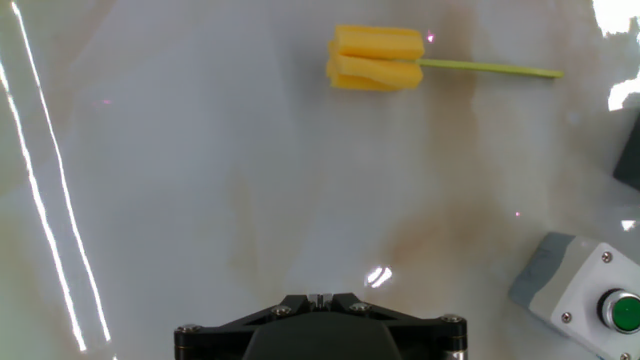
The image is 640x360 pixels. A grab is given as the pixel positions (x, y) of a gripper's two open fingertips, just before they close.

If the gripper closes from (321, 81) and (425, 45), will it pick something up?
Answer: Yes

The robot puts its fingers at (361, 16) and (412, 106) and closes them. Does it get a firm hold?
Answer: Yes

